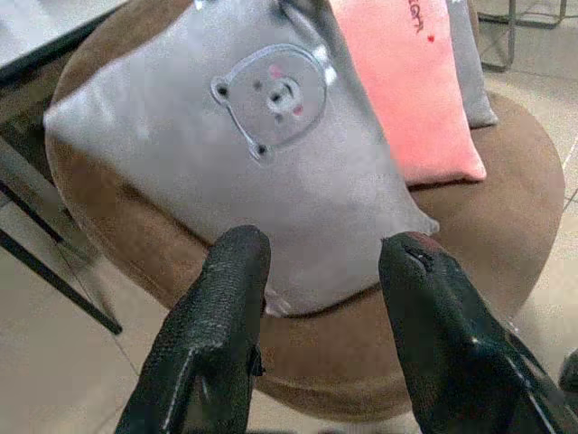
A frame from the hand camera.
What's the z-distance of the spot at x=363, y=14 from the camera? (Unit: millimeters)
532 mm
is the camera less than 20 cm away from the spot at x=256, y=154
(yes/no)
no
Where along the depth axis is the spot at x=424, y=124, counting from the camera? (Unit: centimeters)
58.5 cm
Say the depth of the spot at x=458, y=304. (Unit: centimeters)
6.8 cm
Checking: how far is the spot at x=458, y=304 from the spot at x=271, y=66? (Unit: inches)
10.6 in
